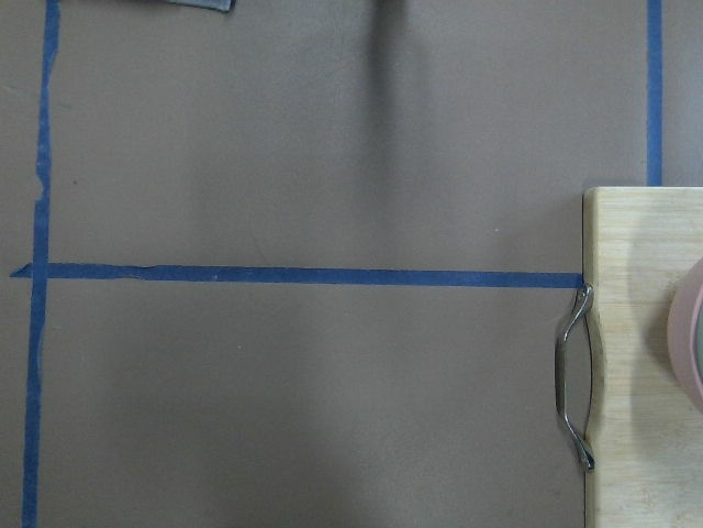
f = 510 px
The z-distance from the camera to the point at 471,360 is 33.0cm.
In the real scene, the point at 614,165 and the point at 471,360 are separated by 15.9cm, point to point.
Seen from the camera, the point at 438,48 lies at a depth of 33.5cm.
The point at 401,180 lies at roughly 33.3cm from the camera.
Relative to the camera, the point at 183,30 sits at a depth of 33.3cm.
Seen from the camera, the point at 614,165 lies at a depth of 33.5cm.
